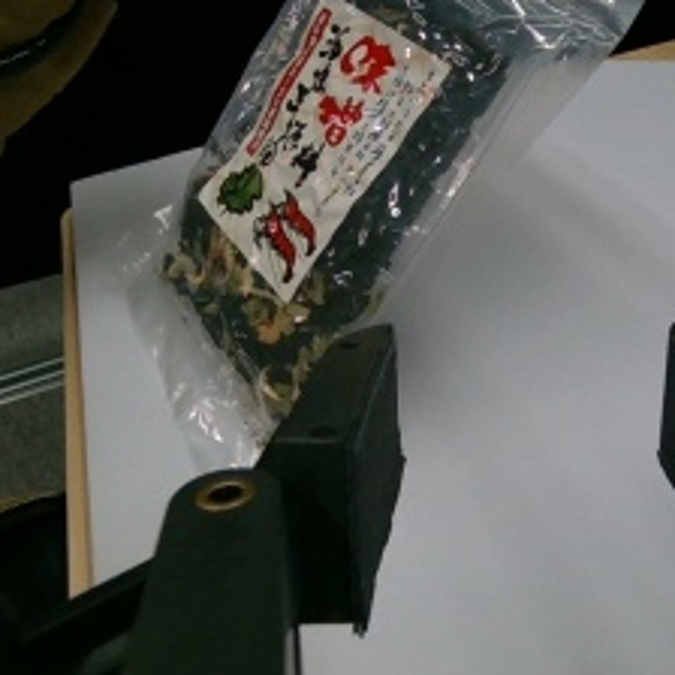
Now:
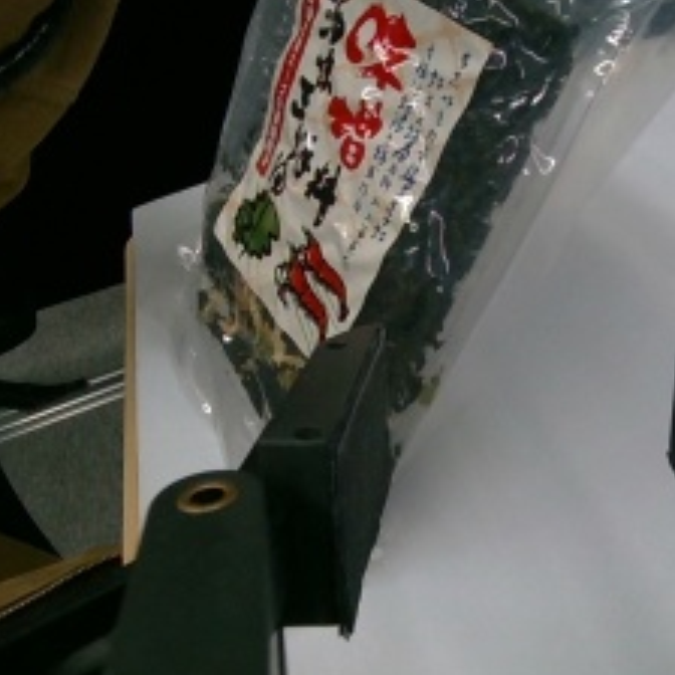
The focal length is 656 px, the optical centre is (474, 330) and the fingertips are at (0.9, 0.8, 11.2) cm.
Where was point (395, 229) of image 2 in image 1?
[363, 187]
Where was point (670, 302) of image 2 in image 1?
[585, 263]
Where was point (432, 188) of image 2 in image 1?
[395, 159]
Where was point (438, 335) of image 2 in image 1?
[386, 261]
